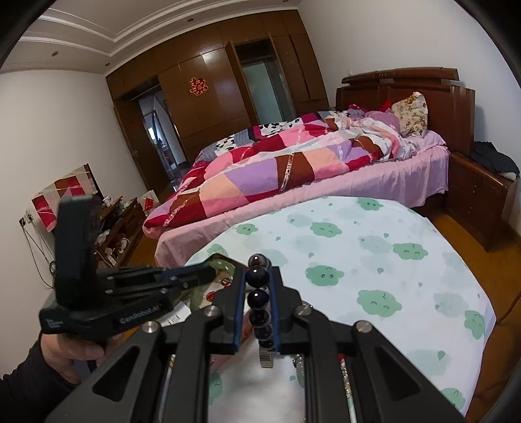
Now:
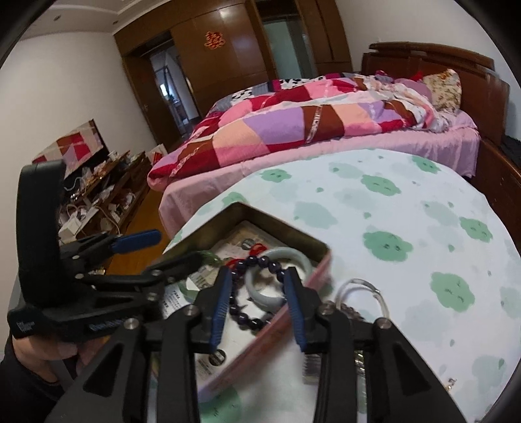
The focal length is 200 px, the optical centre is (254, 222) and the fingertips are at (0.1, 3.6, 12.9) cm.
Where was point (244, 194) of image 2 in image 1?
[223, 246]
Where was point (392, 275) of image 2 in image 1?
[325, 295]
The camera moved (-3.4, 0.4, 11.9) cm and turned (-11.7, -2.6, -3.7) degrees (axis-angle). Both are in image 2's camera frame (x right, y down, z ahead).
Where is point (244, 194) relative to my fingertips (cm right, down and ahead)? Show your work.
Match in image 1: (223, 246)
Lens distortion: small
Without the rotation = (223, 246) rotated by (11.7, 2.6, 3.7) degrees = (232, 203)
Shift in x = 232 - 244 = -12 px
Pixels from centre = 232 - 254 = -22 px
Depth = (focal length × move right - pixels from centre × move ahead) / shift = (200 × (-3.4) - (-22) × 11.9) / (-12) = (-680 - (-261.8)) / (-12) = -418.2 / (-12) = 34.9 cm
Right of the camera = (x - centre x) × depth / focal length = (244 - 254) × 34.9 / 200 = -1.7 cm
Down from the camera = (y - centre y) × depth / focal length = (194 - 222) × 34.9 / 200 = -4.9 cm
From the fingertips = (right, down, depth) - fingertips = (-1.7, -4.9, 34.9) - (0.1, 3.6, 12.9) = (-1.8, -8.5, 22.0) cm
Is that point where the fingertips would close? no
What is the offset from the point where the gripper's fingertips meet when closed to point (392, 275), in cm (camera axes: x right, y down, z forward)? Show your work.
Match in image 1: (325, 295)
Lens distortion: too large to triangulate
Depth by eye ≈ 17.4 cm
Right of the camera ≈ 15.1 cm
Down from the camera ≈ 5.9 cm
From the fingertips = (right, down, depth) - fingertips = (15.1, 5.9, 17.4) - (0.1, 3.6, 12.9) = (15.0, 2.3, 4.5) cm
Is that point where the fingertips would close? no
